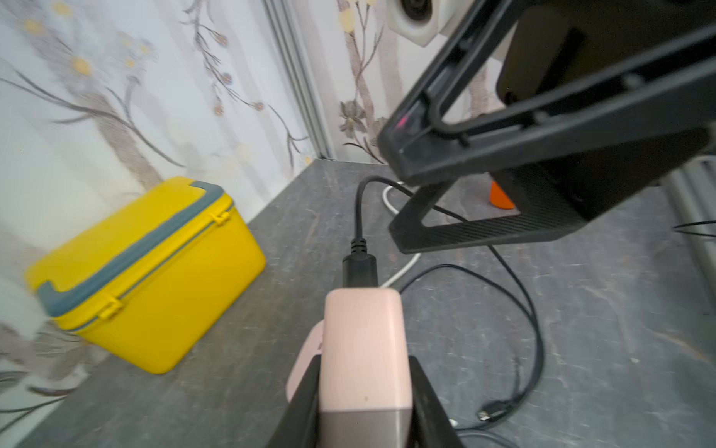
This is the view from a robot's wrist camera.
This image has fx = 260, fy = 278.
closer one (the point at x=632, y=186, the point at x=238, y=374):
the point at x=632, y=186
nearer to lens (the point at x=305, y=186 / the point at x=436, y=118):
the point at x=436, y=118
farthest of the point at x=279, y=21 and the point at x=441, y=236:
the point at x=279, y=21
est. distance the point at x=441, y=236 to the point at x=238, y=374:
339mm
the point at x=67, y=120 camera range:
368mm
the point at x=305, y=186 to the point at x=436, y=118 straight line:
603mm
